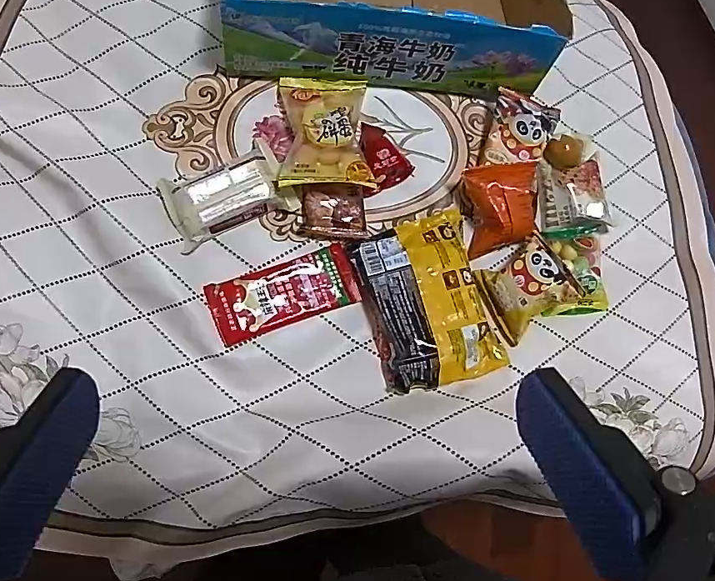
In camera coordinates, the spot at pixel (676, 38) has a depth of 159 centimetres.
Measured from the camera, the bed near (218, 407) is 39 centimetres away.
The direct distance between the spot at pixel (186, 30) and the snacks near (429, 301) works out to 34 centimetres.
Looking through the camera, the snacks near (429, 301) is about 42 centimetres away.
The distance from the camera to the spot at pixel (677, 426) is 38 centimetres.
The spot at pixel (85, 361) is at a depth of 37 centimetres.
